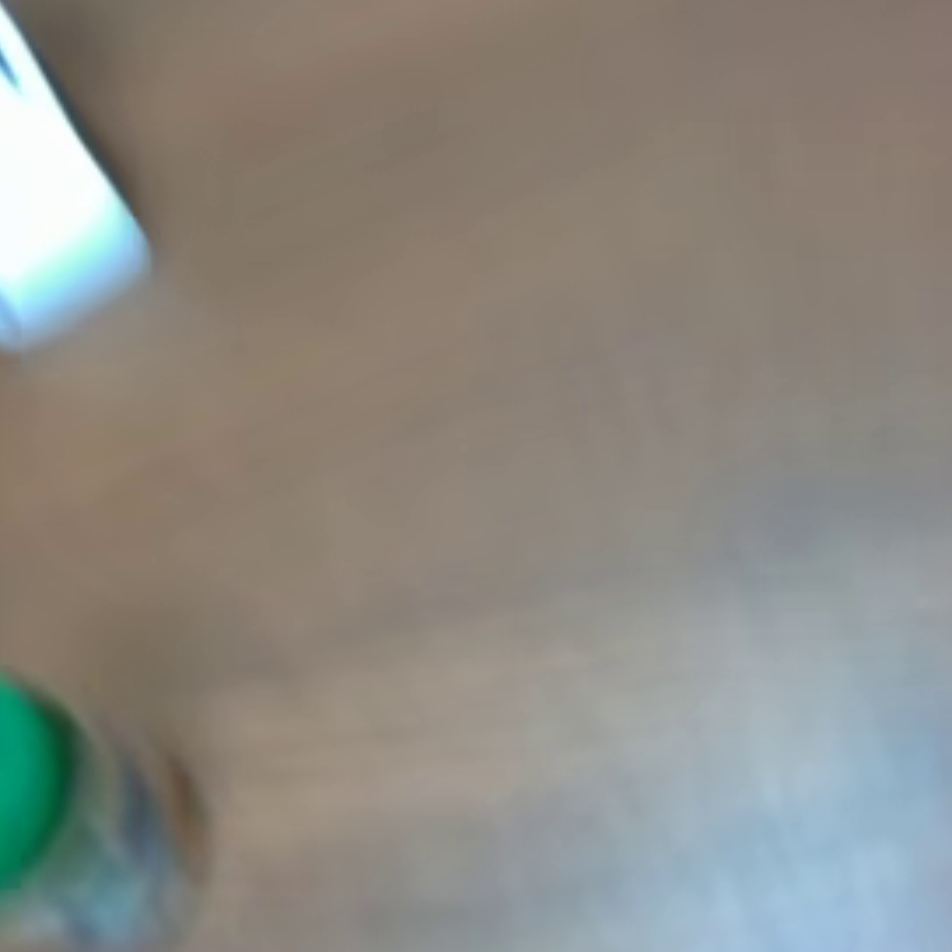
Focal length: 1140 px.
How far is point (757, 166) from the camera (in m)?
0.435
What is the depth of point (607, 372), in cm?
41.3
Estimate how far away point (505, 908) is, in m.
0.336
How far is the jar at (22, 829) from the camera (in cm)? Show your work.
Actual size ≈ 6.1 cm
Opposite edges: (0, 923), (54, 702)
Apparent size = √((54 − 0)² + (923 − 702)²) = 228 px
Depth = focal length × actual size ÷ apparent size = 1140 × 6.1 ÷ 228 = 30.5 cm
